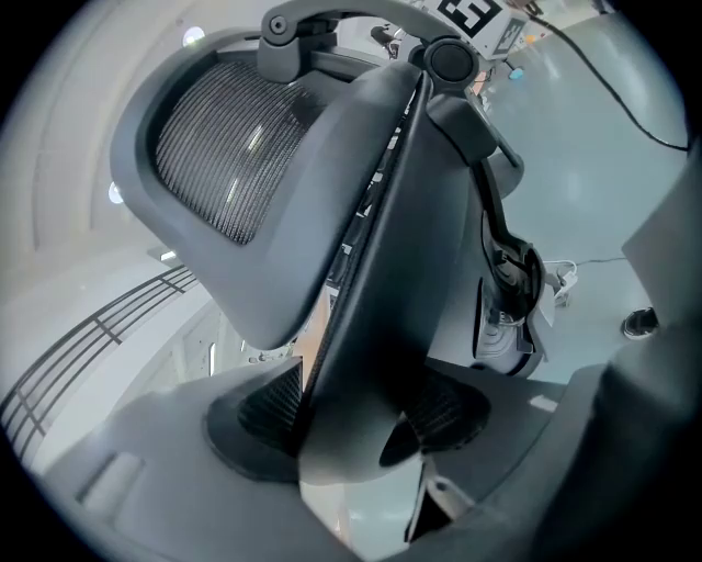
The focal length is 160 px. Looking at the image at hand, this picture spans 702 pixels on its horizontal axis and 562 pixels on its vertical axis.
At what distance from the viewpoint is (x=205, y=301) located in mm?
2096
